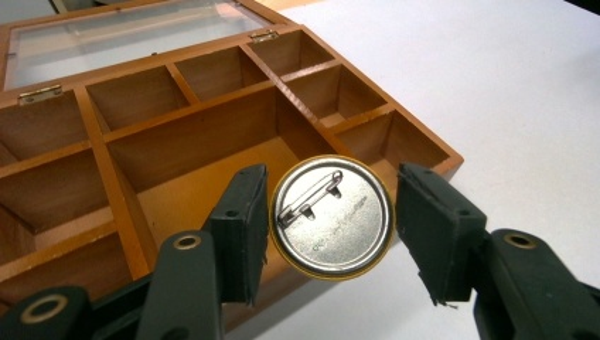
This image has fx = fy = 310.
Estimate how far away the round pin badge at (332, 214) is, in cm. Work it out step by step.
Actual size ≈ 3.7 cm
Edge pixels: (332, 156), (332, 279)
Size in the image = 279 − 156 = 123 px
Depth = focal length × actual size ÷ size in the image = 310 × 3.7 ÷ 123 = 9.3 cm
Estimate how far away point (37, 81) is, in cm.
25.3
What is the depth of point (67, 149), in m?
0.181
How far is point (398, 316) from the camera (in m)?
0.186
